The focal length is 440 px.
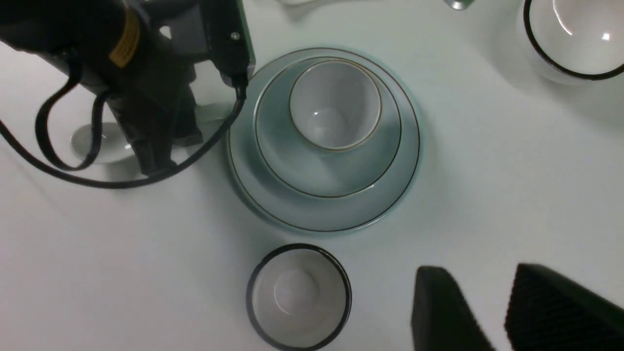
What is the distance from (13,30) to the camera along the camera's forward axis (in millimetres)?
226

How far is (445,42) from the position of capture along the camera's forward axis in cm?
45.4

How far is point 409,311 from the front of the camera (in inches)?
15.83

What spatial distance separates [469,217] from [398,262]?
0.268 ft

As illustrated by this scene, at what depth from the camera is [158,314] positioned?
1.275 ft

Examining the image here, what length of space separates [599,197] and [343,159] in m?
0.256

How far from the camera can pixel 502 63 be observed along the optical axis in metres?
0.453

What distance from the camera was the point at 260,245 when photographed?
0.404m

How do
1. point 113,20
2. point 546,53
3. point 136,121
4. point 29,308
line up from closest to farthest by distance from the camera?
1. point 113,20
2. point 136,121
3. point 29,308
4. point 546,53

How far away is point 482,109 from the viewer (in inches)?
17.42

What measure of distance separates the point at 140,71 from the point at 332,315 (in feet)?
0.736

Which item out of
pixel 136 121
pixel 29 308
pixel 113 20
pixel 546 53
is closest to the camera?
pixel 113 20

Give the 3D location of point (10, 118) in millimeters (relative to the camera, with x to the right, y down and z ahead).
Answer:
(-290, -61, 414)

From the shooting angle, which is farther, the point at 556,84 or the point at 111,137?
the point at 556,84

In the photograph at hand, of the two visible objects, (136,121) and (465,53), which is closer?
(136,121)

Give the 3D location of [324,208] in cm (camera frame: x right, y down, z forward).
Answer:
(0.3, 2.3, 40.0)

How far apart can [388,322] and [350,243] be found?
7.8cm

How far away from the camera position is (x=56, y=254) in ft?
1.291

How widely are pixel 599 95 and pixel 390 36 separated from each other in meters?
0.221

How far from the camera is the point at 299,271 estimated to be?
1.270ft

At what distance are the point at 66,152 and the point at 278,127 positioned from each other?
0.200m

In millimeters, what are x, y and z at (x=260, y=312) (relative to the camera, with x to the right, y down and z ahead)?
(-47, 100, 342)
